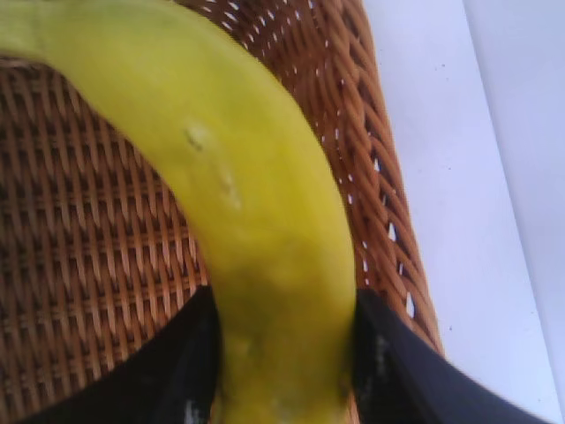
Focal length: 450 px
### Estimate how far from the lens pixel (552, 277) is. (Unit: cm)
29.1cm

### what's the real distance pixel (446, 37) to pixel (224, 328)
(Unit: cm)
24.6cm

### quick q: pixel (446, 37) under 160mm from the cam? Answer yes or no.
no

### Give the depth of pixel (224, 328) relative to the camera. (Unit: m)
0.099m

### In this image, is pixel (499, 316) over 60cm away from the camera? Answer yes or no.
no

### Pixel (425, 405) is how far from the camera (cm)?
7.0cm

